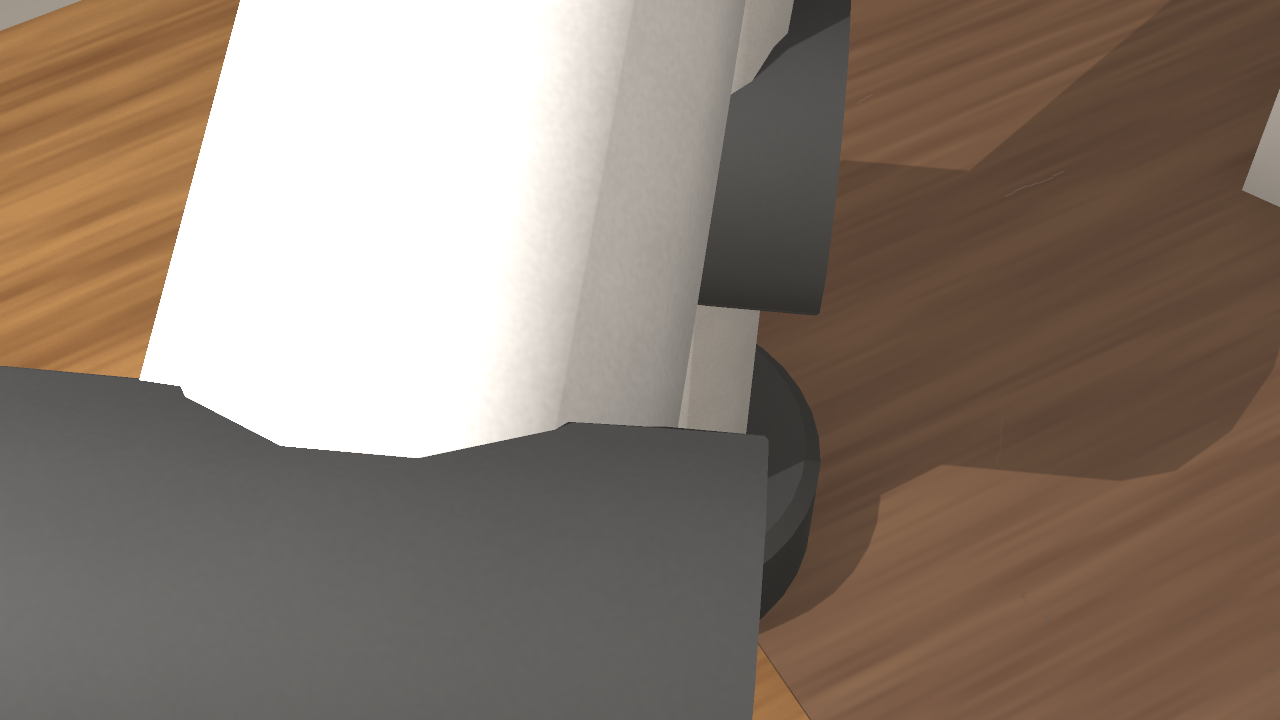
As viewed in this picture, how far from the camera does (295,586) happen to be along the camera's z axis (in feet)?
0.54

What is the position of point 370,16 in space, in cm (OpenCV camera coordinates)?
(-2.5, -3.2, 19.4)

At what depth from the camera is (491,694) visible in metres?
0.16

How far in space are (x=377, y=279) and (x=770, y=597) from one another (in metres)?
0.34

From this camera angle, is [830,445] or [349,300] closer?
[349,300]

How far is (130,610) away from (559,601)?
3.4 centimetres

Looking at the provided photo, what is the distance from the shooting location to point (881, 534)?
1.752 ft

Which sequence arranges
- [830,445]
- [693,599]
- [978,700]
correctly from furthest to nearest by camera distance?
[830,445]
[978,700]
[693,599]

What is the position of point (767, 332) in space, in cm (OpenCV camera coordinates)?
(3.6, -0.8, 57.5)

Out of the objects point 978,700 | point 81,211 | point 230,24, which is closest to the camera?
point 978,700

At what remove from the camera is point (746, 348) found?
0.46 m

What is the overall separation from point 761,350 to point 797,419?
2.5 centimetres

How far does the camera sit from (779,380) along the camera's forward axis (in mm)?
520

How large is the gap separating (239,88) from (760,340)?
0.38 meters

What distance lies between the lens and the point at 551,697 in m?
0.16

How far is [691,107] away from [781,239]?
193mm

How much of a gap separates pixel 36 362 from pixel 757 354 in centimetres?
19.9

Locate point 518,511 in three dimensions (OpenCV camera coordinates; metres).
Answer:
(-0.010, 0.013, 0.171)

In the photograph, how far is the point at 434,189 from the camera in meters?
0.19

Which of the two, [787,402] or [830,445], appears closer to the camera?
[787,402]

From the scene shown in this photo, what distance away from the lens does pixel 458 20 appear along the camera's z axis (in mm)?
193

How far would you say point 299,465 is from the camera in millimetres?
174

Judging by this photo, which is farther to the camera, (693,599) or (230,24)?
(230,24)
